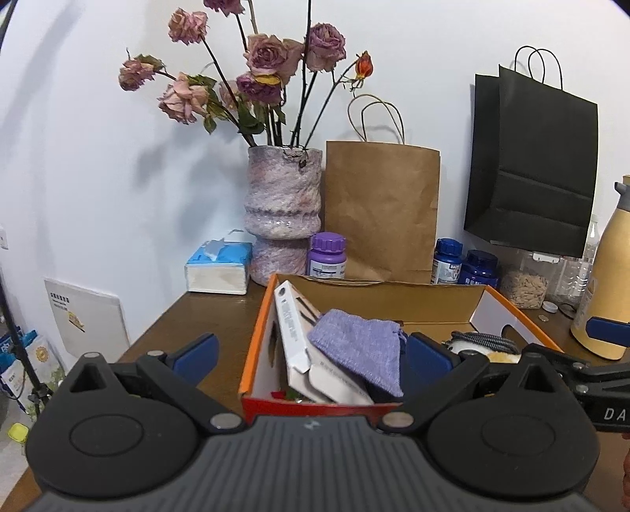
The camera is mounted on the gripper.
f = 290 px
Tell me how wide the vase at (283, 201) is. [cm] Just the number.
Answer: 11.7
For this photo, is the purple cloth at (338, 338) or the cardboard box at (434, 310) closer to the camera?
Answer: purple cloth
